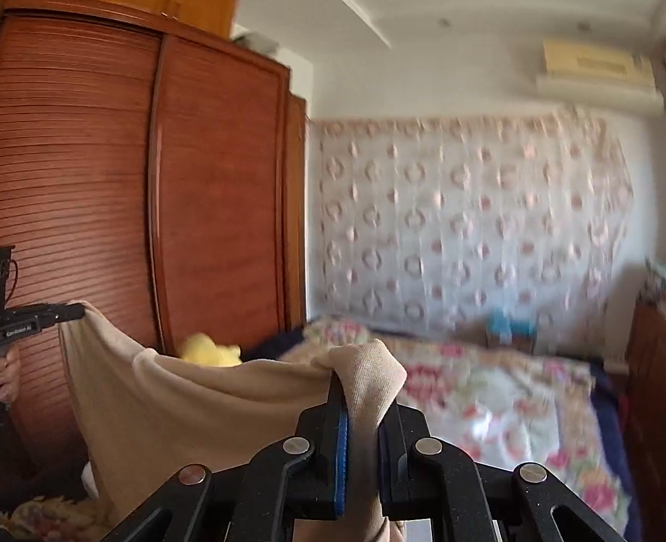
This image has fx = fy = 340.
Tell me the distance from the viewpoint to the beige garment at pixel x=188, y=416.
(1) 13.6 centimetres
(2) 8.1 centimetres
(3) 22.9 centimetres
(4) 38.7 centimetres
1
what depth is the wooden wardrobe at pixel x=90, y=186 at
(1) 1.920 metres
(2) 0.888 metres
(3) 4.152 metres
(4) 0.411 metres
2
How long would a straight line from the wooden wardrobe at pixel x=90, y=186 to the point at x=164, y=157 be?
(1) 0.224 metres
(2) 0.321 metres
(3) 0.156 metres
2
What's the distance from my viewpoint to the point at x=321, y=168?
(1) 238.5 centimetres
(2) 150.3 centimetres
1
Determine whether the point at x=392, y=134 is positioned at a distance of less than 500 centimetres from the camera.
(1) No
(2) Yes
2
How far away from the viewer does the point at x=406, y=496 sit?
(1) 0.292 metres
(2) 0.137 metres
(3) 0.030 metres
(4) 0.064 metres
4
